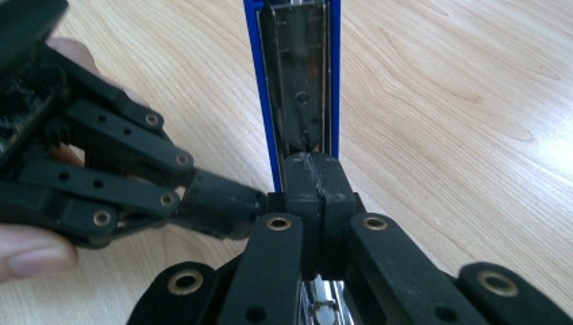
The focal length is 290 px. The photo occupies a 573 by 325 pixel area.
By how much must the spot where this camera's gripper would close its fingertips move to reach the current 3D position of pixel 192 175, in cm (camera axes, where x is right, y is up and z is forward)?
(-4.8, 0.1, 1.1)

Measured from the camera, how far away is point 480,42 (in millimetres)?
238

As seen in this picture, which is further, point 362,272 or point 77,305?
point 77,305

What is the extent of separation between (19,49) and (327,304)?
0.366 ft

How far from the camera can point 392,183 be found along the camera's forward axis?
18.2 cm

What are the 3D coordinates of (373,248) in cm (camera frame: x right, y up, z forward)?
(1.8, -1.8, 6.1)

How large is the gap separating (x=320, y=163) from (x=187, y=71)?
182 millimetres

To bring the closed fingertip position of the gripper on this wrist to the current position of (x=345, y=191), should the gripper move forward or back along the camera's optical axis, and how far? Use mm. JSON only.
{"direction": "back", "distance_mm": 36}

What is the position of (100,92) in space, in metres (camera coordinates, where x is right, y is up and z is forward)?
(-0.072, 0.027, 0.113)

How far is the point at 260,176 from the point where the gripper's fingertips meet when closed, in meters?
0.079

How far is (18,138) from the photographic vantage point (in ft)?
0.293

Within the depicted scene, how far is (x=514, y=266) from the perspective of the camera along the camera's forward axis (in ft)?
0.518

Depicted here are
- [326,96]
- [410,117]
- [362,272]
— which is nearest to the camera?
[362,272]

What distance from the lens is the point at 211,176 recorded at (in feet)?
0.405

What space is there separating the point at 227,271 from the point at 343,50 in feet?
0.716

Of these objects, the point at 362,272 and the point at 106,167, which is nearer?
the point at 362,272

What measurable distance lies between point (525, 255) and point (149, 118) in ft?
0.672

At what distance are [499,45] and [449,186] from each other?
5.60 inches

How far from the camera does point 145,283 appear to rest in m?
0.160

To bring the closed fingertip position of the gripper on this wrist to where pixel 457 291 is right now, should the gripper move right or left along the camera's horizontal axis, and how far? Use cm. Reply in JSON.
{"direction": "right", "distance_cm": 2.1}

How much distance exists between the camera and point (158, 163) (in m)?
0.118

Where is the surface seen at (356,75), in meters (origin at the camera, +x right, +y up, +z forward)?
(0.054, 0.067, 0.225)

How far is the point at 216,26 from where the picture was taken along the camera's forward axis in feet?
0.840

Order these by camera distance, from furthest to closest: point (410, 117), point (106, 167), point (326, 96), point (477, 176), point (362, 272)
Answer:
point (410, 117), point (477, 176), point (106, 167), point (326, 96), point (362, 272)

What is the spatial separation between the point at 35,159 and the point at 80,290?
102 millimetres

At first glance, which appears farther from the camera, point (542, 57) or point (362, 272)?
point (542, 57)

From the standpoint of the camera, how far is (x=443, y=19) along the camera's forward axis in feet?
0.828
